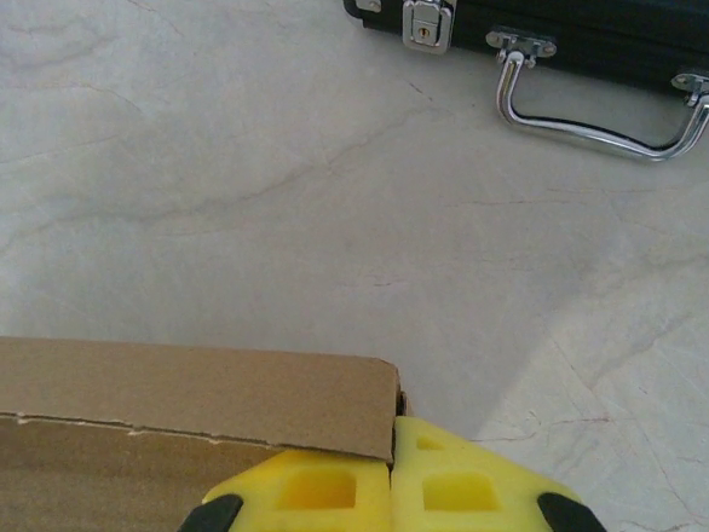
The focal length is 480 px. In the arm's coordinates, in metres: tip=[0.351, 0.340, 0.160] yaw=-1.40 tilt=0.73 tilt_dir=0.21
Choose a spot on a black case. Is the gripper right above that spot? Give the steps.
Black case: at (633, 28)
Going straight down, the gripper lands at: (399, 415)
Offset right in the image: about 0.109 m
Offset up in the image: about 0.170 m
Image right, in the arm's axes = (cos(yaw), sin(yaw)) = (cos(-1.40), sin(-1.40)) = (0.170, -0.985)
Image up, in the arm's axes = (-sin(yaw), cos(yaw)) = (0.985, 0.170)
Move = offset right * image right + offset up * image up = 0.109 * (0.170, -0.985) + 0.170 * (0.985, 0.170) = (0.186, -0.078) m
Target = tip + move = (0.351, 0.340) + (0.186, -0.078) = (0.537, 0.262) m
Length of the move = sqrt(0.186^2 + (-0.078)^2) = 0.202 m
Lined up (within 0.02 m)? 0.202 >= 0.02, so no
